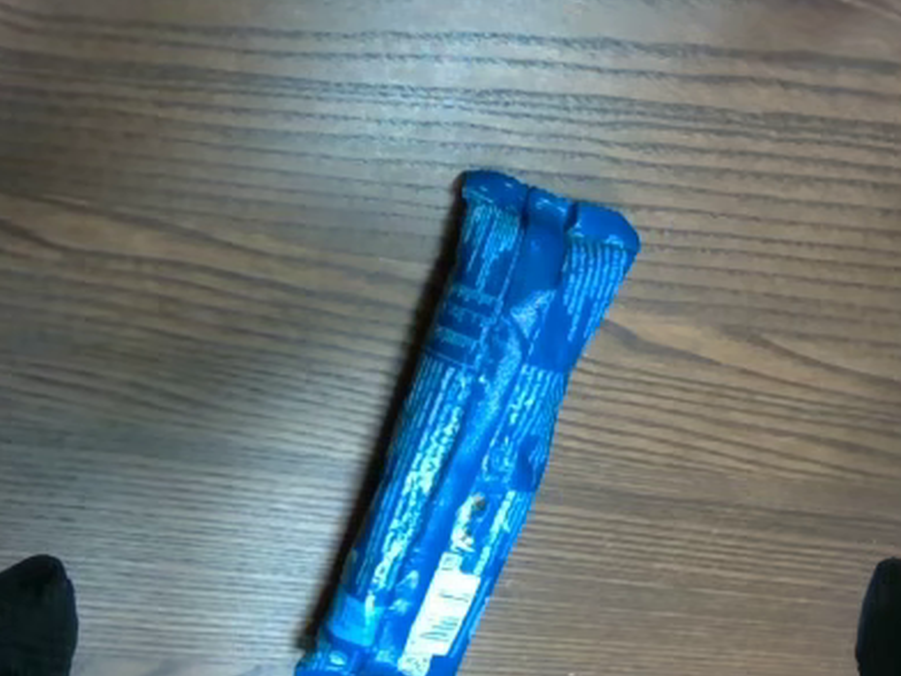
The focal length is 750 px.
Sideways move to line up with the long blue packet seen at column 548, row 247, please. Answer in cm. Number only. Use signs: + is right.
2.9
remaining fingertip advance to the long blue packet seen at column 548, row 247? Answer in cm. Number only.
15.4
